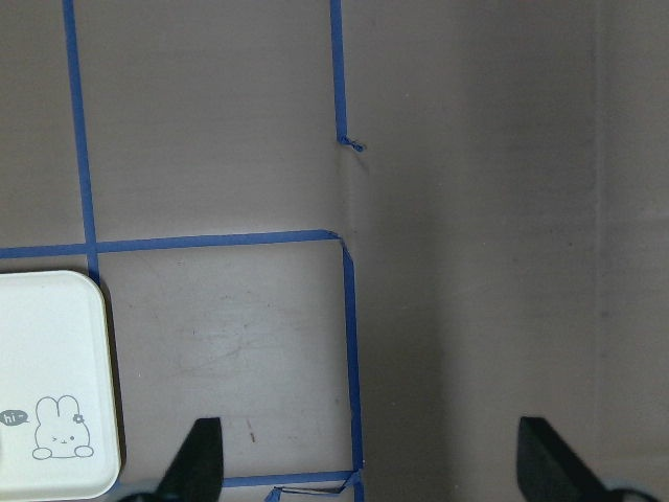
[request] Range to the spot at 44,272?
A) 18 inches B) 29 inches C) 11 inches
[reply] A
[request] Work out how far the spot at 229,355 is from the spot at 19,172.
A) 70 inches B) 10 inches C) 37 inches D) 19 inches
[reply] B
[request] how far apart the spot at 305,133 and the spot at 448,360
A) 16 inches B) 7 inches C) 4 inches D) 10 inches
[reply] D
